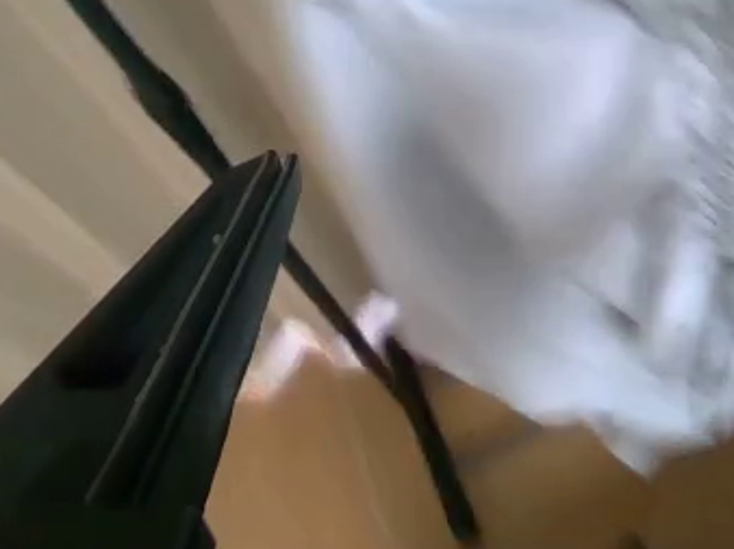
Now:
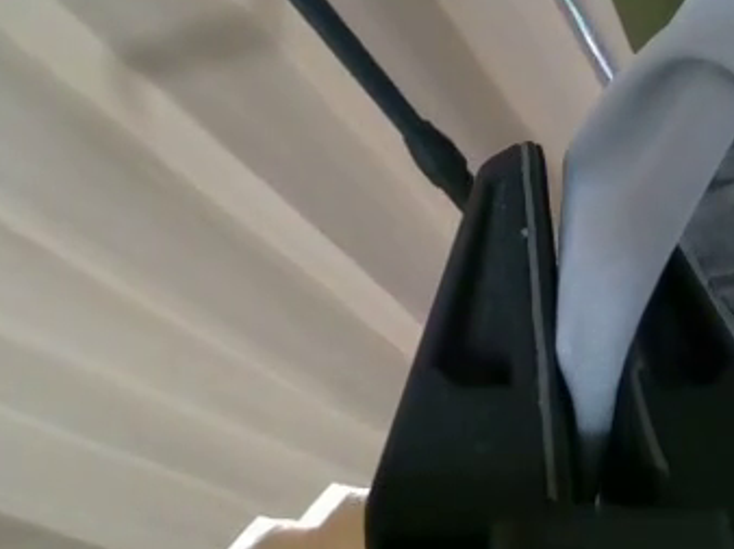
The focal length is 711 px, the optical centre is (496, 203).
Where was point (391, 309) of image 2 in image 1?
[101, 260]
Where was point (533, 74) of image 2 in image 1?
[265, 21]
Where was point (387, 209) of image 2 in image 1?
[97, 144]
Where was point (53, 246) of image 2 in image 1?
out of view
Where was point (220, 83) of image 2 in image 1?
out of view
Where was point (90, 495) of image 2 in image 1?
out of view
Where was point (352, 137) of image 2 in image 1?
[58, 64]
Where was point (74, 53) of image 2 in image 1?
out of view
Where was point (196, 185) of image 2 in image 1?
out of view
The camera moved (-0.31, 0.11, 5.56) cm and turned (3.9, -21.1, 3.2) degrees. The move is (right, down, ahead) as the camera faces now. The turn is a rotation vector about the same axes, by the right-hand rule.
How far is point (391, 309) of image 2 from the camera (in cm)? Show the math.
In image 1: (101, 260)
Lens distortion: small
Corrected for the turn = (101, 260) rotated by (-3.9, 21.1, -3.2) degrees = (399, 313)
Parallax in x = 399 - 391 = 8 px, too small to triangulate
Depth by eye ≈ 97.8 cm
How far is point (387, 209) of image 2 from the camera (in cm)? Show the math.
In image 1: (97, 144)
Lens distortion: small
Corrected for the turn = (97, 144) rotated by (-3.9, 21.1, -3.2) degrees = (393, 210)
Parallax in x = 393 - 387 = 6 px, too small to triangulate
Depth by eye ≈ 85.4 cm
